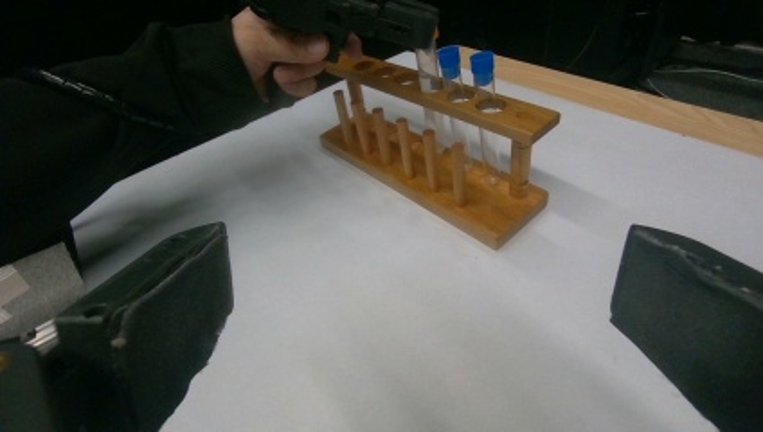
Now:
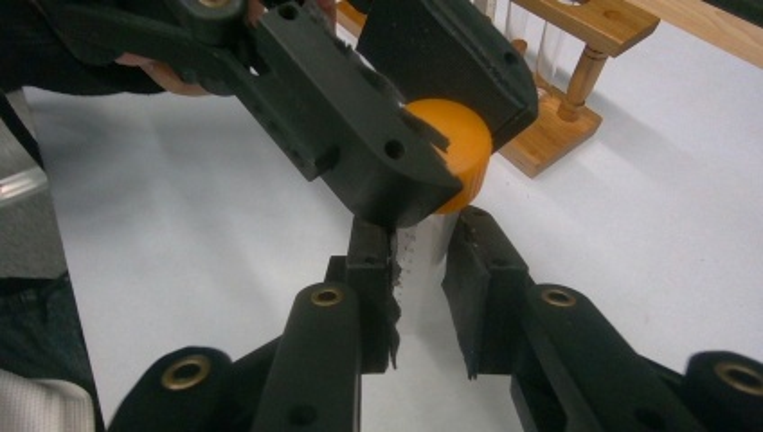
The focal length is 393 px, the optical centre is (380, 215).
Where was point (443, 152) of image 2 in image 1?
moved
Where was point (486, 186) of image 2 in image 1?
[459, 263]
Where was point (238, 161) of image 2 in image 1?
[246, 272]
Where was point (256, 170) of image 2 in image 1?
[261, 277]
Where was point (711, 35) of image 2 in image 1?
[637, 112]
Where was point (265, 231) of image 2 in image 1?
[270, 328]
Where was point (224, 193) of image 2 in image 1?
[235, 300]
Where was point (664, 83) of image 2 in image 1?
[600, 156]
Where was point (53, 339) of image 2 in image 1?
out of view
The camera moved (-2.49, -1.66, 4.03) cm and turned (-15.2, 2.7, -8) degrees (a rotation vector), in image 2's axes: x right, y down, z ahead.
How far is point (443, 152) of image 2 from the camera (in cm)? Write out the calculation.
In image 1: it moved, so can't triangulate
Estimated depth ~ 8.8 cm
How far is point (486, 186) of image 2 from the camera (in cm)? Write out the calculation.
In image 1: (459, 263)
Lens distortion: small
Corrected for the turn = (459, 263) rotated by (15.2, -2.7, 8) degrees = (440, 168)
Disparity in x = 440 - 486 = -46 px
Pixels from centre = 440 - 380 = 60 px
Depth = (focal length * move right - pixels from centre * move ahead) / disparity = (393 * (-2.49) - 60 * 4.03) / (-46) = (-978.57 - 241.8) / (-46) = -1220.37 / (-46) = 26.5 cm
